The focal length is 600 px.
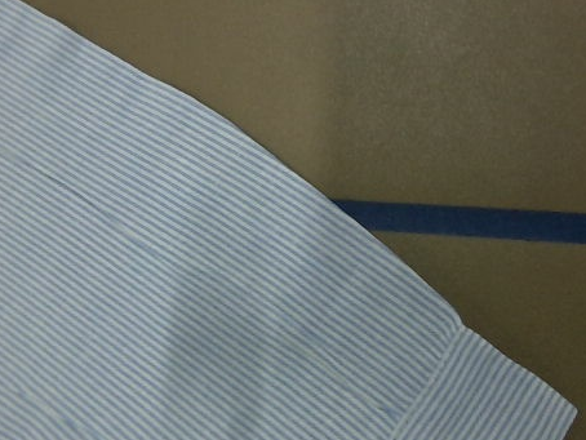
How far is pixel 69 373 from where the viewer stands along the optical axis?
20.8 centimetres

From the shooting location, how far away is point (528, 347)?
18.3cm

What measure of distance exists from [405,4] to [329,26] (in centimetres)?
2.8

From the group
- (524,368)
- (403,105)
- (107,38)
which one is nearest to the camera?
(524,368)

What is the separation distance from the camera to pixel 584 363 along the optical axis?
0.179 metres

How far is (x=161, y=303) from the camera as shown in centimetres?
20.6

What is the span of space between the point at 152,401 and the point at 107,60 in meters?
0.124

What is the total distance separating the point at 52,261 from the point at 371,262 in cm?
11.2

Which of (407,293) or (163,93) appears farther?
(163,93)

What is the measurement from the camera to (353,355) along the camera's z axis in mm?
191

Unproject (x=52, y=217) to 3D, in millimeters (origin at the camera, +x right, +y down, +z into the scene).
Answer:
(-85, -1, 218)

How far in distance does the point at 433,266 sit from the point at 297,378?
0.058 meters

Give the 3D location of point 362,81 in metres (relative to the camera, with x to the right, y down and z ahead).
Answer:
(0.024, -0.048, 0.207)

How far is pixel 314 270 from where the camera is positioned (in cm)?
19.9

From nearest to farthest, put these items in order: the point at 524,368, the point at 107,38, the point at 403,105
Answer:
the point at 524,368, the point at 403,105, the point at 107,38

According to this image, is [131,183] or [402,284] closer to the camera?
[402,284]

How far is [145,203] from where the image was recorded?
0.213 meters

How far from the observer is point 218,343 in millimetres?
200

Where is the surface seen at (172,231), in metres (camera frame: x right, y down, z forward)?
(-0.042, 0.004, 0.210)

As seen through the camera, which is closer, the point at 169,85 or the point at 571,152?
the point at 571,152

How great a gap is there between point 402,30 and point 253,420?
14.1 centimetres

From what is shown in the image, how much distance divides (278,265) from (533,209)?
0.086m

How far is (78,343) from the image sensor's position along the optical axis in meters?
0.209
